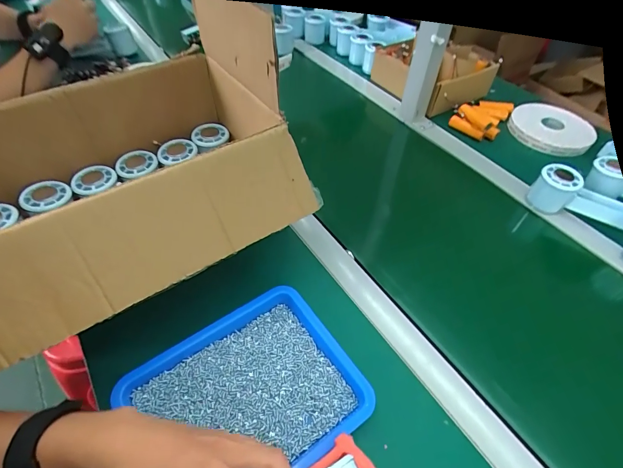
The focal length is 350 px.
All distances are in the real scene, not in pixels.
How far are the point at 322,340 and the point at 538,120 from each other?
2.215 ft

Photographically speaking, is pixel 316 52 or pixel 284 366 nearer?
pixel 284 366

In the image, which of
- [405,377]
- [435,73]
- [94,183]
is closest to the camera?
[405,377]

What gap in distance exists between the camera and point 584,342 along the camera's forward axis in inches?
23.02

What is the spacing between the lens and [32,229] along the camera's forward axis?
11.44 inches

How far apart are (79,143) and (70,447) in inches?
15.69

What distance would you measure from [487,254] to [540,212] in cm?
11.9

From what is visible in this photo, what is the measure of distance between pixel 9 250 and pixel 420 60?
657 millimetres

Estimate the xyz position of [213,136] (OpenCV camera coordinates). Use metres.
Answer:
(-0.150, -0.150, 0.531)

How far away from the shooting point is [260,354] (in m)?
0.388

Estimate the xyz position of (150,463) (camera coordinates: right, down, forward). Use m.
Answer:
(-0.112, 0.160, 0.242)

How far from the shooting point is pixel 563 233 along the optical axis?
1.810 ft

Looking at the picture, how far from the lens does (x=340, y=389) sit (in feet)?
1.192

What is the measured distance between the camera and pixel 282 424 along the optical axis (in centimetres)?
34.6

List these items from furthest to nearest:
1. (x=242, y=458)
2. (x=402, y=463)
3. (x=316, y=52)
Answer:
(x=316, y=52) > (x=402, y=463) > (x=242, y=458)

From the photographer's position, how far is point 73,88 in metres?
0.419

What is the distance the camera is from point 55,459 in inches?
9.89

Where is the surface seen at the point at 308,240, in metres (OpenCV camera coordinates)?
(-0.005, 0.009, 0.536)

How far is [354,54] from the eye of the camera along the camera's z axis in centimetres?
87.6

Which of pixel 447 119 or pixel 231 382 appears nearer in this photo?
pixel 231 382

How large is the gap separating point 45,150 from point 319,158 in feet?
1.499

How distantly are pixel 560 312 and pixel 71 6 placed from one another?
3.744ft

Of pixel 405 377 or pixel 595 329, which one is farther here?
pixel 595 329
